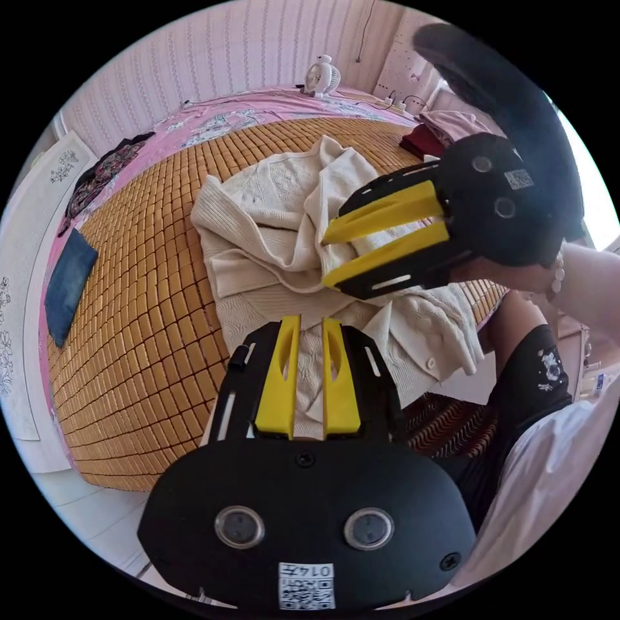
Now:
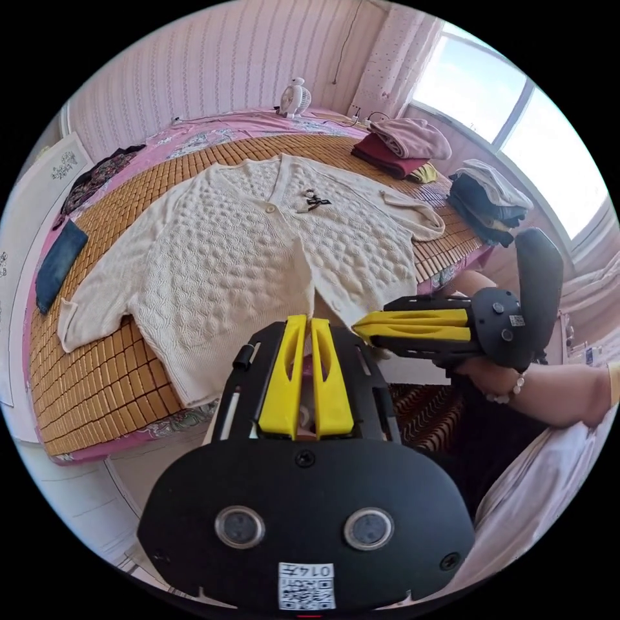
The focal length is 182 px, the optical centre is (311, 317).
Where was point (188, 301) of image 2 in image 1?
hidden
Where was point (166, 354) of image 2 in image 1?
hidden
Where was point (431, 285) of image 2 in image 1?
[487, 314]
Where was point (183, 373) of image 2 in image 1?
hidden
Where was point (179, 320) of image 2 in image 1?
hidden
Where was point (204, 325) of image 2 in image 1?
hidden
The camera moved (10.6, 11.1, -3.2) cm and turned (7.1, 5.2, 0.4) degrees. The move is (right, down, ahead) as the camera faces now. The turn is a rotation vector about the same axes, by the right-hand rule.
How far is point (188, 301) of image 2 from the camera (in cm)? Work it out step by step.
Match in image 1: hidden, so can't triangulate
Depth by eye ≈ 24.7 cm
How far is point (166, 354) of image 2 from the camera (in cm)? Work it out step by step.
Match in image 1: hidden, so can't triangulate
Depth by eye ≈ 20.1 cm
